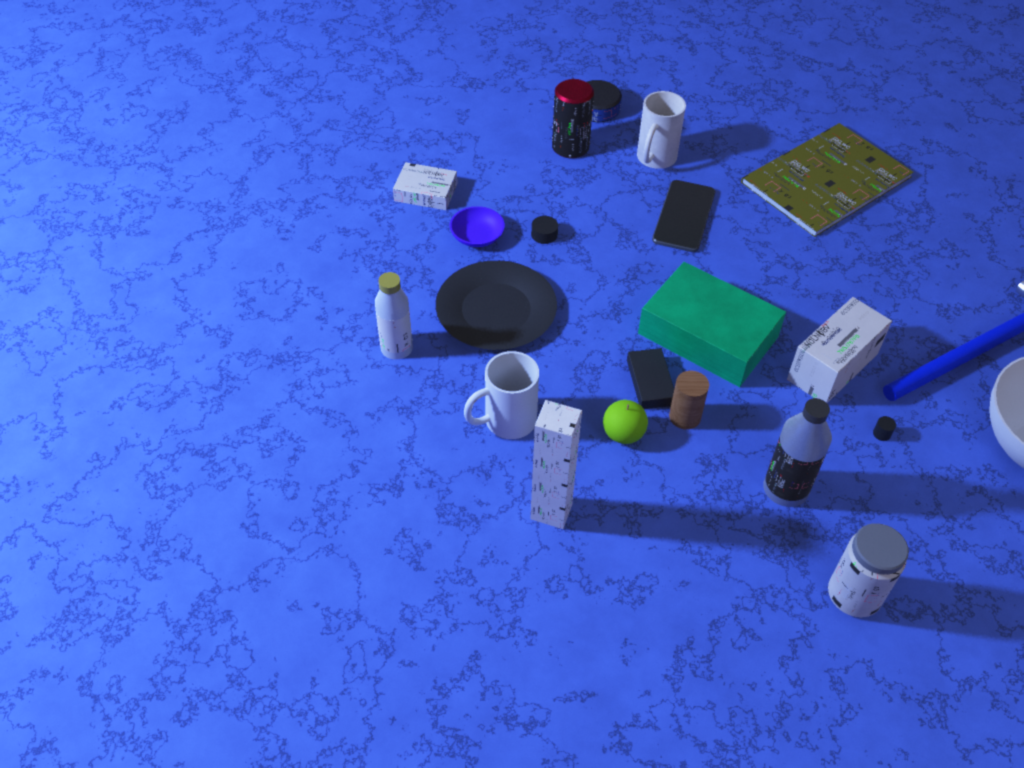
Work out whether the box at (838, 350) or the can at (572, 118) is the more distant one.
A. the can B. the box
Answer:
A. the can
If I'm looking through this camera, how far away is the bottle at (799, 455)?
A. 0.61 metres B. 1.32 metres
Answer:
B. 1.32 metres
Is it more than 4 metres from the camera to the surface at (538, 285)?
A. Yes B. No
Answer:
B. No
How far is the surface at (466, 286) from me, looking through this camera?
A. 3.21 metres B. 6.28 metres C. 12.31 metres D. 1.64 metres
Answer:
D. 1.64 metres
